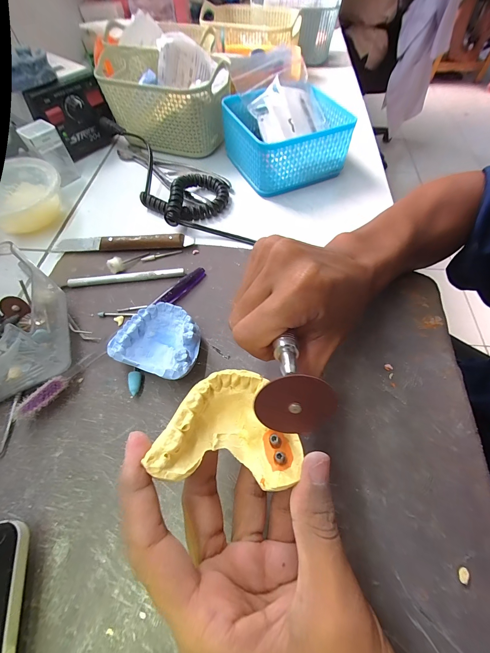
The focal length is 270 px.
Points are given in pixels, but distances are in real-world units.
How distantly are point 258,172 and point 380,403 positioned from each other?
0.28 metres

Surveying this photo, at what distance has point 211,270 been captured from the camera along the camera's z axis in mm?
286

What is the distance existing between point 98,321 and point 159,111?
28.4cm

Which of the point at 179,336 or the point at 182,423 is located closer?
the point at 182,423

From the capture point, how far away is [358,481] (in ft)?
0.61

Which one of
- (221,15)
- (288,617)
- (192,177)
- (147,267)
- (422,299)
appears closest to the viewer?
(288,617)

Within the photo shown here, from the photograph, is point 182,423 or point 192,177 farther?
point 192,177

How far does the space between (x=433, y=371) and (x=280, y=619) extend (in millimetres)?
198

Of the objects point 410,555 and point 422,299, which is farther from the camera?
point 422,299

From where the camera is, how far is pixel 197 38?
40.9cm

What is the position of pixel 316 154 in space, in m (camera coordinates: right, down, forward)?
(0.086, -0.205, 0.326)

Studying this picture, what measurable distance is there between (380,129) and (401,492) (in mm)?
2217

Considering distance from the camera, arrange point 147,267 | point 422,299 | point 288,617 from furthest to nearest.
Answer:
point 147,267 → point 422,299 → point 288,617

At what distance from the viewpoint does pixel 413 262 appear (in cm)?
25.1

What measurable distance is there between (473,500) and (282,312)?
18.2 cm

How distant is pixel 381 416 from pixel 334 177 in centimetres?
30.6

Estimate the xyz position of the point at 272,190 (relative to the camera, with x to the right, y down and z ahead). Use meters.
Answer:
(0.034, -0.170, 0.341)

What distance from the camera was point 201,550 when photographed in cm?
12.9

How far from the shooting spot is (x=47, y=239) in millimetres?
313

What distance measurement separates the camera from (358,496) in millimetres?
181

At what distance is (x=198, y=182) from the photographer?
0.35 metres

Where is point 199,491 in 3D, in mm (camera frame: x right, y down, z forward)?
(-24, 85, 141)

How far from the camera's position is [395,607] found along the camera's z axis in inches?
6.04
